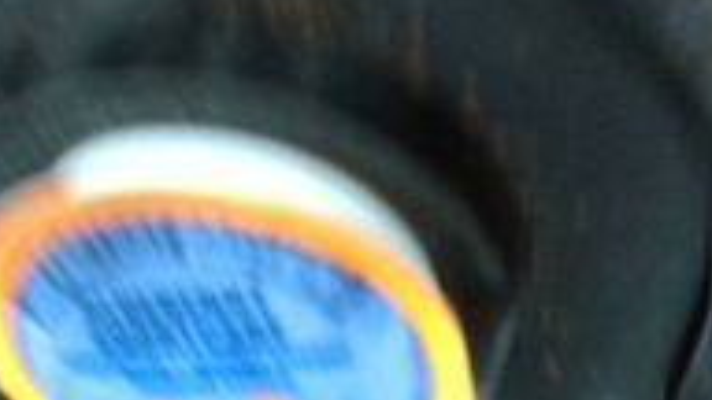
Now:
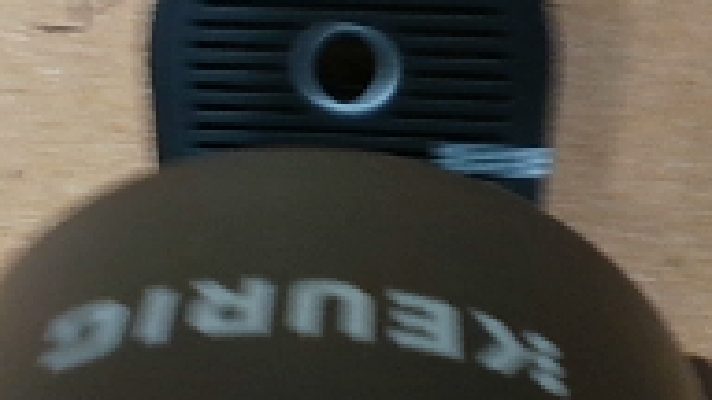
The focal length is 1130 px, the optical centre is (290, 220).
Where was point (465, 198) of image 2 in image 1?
moved
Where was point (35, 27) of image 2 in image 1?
out of view
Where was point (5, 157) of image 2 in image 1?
out of view
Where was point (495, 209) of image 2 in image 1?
moved
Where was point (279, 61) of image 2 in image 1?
out of view
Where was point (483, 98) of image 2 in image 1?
out of view
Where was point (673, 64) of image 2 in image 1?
out of view
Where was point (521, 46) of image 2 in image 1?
out of view
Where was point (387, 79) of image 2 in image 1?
out of view
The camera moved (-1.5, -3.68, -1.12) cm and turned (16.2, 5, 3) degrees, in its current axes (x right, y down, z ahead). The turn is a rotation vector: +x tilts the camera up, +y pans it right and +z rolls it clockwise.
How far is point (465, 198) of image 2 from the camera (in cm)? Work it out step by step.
Match in image 1: it moved, so can't triangulate
Depth: about 14.9 cm
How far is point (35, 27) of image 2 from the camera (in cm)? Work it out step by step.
Match in image 1: out of view, so can't triangulate
Depth: about 36.1 cm
